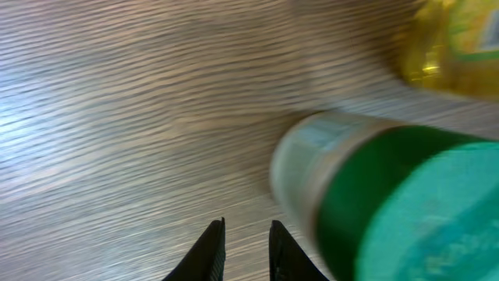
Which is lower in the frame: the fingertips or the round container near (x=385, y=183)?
the fingertips
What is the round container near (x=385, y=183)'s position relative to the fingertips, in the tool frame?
right: 4.0 cm, up: 3.0 cm, back: 1.1 cm
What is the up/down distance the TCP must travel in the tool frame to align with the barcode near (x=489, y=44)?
up: 6.4 cm
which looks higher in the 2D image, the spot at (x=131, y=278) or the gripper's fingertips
the gripper's fingertips
